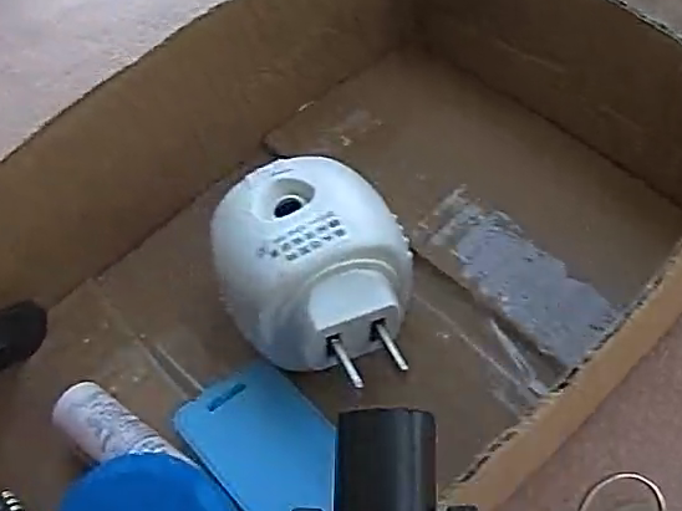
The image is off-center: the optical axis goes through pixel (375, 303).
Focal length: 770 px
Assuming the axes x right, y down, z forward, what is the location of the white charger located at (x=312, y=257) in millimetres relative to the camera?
(-17, -19, 191)
